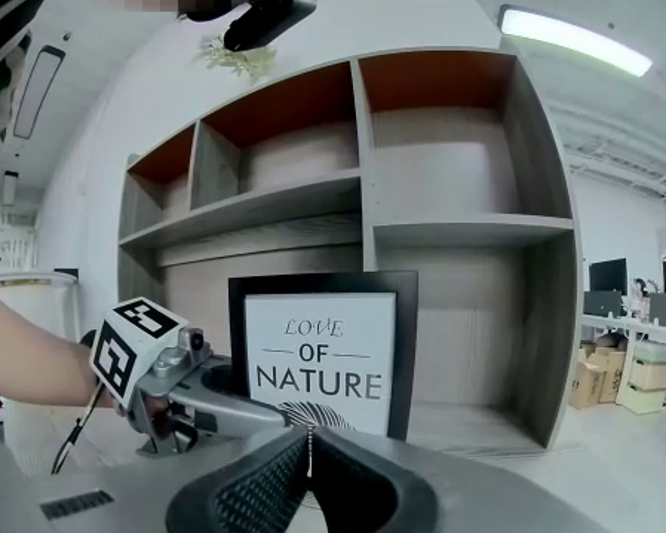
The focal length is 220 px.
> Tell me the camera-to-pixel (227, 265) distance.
Around 49.0cm.
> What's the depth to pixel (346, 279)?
Around 17.1cm.
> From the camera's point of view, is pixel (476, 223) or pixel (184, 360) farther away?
Pixel (476, 223).
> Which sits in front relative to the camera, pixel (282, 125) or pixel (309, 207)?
Pixel (309, 207).
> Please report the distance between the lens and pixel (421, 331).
Around 35.8cm.
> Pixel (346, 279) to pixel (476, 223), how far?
Around 18.3cm.
